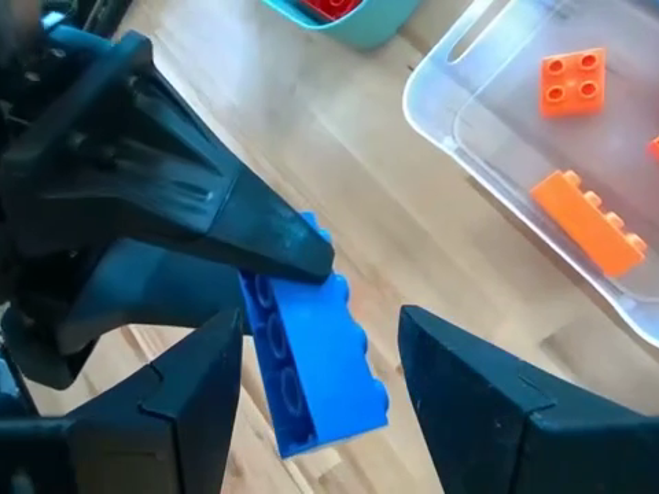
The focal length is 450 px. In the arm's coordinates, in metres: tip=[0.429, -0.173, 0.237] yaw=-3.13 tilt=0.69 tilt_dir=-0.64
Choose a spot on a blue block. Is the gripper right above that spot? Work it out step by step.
Blue block: pixel (324, 393)
Spot straight below the gripper: (489, 287)
Error right in the picture ~ -0.006 m
Error up in the picture ~ -0.020 m
Picture right, in the arm's axes = (cos(yaw), sin(yaw)) = (cos(-3.13), sin(-3.13)) = (-1.000, -0.012)
Picture up, in the arm's axes = (-sin(yaw), cos(yaw)) = (0.012, -1.000)
Move = error right * picture right + error up * picture up = -0.006 * (-1.000, -0.012) + (-0.020) * (0.012, -1.000) = (0.006, 0.020) m
New position = tip + move = (0.429, -0.173) + (0.006, 0.020) = (0.435, -0.153) m
Length of the move = sqrt(0.006**2 + 0.020**2) = 0.021 m
Lined up (within 0.02 m)? 0.021 >= 0.02, so no
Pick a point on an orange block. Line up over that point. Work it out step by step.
Orange block: pixel (614, 249)
Spot straight below the gripper: (489, 287)
Error right in the picture ~ 0.070 m
Error up in the picture ~ 0.024 m
Picture right, in the arm's axes = (cos(yaw), sin(yaw)) = (cos(-3.13), sin(-3.13)) = (-1.000, -0.012)
Picture up, in the arm's axes = (-sin(yaw), cos(yaw)) = (0.012, -1.000)
Move = error right * picture right + error up * picture up = 0.070 * (-1.000, -0.012) + 0.024 * (0.012, -1.000) = (-0.070, -0.025) m
New position = tip + move = (0.429, -0.173) + (-0.070, -0.025) = (0.359, -0.198) m
Length of the move = sqrt((-0.070)**2 + (-0.025)**2) = 0.074 m
Lined up before moving (within 0.02 m)? 0.074 >= 0.02, so no
